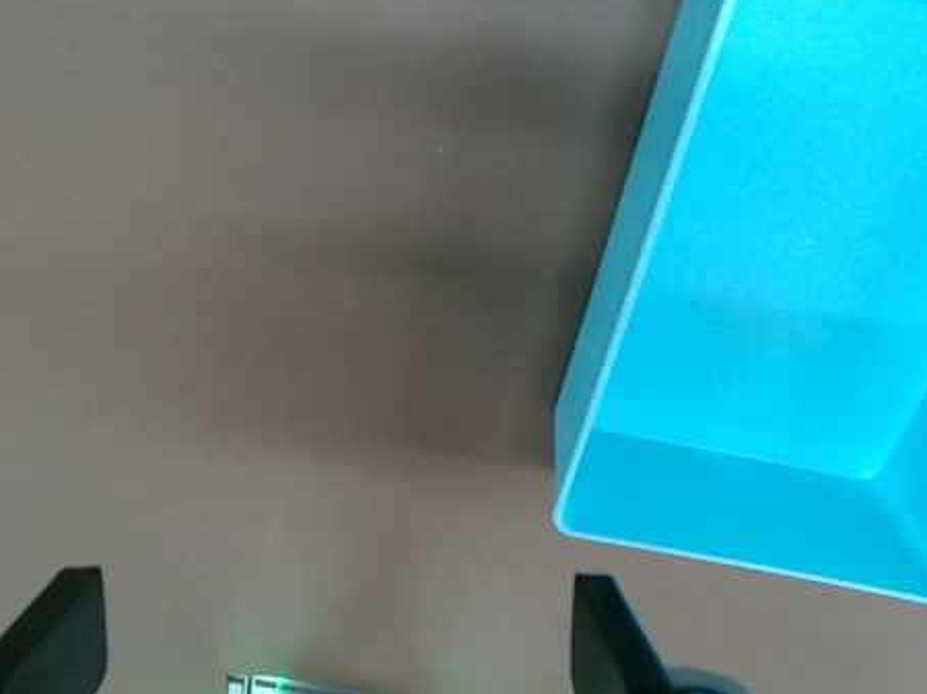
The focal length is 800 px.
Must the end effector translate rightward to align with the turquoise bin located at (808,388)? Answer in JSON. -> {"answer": true}
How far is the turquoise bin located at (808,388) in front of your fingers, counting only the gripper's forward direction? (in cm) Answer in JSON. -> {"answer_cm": 33.4}
